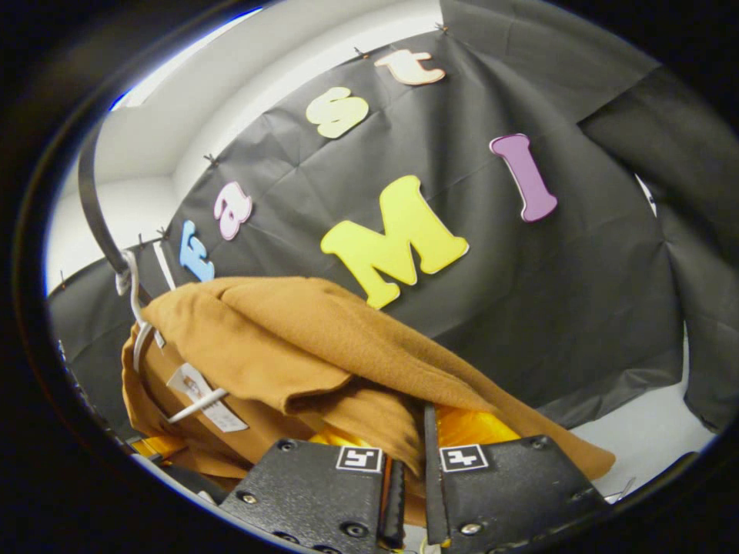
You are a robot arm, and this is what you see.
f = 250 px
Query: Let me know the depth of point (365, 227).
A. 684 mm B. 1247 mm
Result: A
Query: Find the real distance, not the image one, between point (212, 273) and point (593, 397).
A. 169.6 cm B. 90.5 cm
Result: A
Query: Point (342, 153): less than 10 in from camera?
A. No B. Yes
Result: A
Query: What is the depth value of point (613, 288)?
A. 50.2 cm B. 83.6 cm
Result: A
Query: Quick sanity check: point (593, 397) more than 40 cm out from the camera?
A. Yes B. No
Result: A
